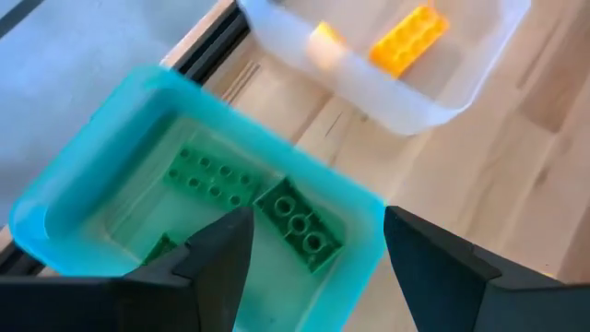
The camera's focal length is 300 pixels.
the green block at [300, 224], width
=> About 2.8 cm.
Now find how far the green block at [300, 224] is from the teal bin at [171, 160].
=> About 11.5 cm.
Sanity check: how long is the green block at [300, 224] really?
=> About 6.4 cm.
